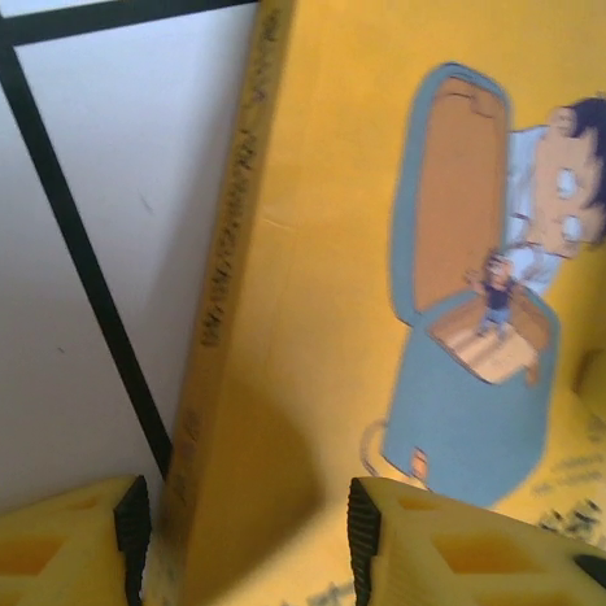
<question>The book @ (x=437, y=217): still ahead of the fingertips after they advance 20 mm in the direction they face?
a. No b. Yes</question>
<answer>b</answer>
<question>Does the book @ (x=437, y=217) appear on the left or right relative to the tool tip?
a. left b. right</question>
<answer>b</answer>
